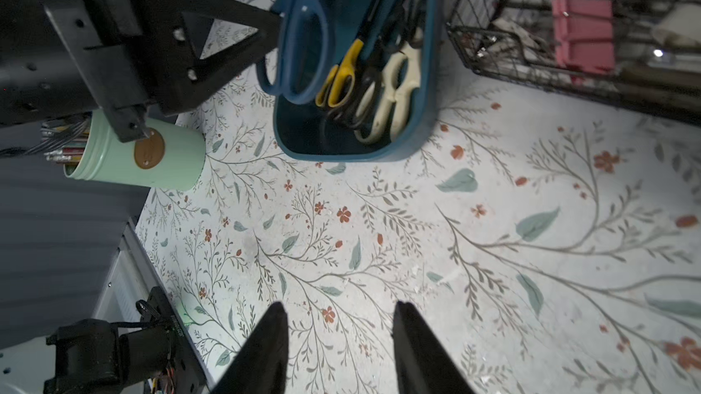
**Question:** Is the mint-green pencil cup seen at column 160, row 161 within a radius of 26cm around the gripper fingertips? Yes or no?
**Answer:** No

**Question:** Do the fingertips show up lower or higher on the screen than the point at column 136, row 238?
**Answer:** Lower

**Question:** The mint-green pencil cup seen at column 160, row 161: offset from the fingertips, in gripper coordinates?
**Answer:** 28.1cm to the left; 10.7cm down; 31.3cm forward

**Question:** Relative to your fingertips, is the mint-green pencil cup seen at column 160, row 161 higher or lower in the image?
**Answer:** Higher

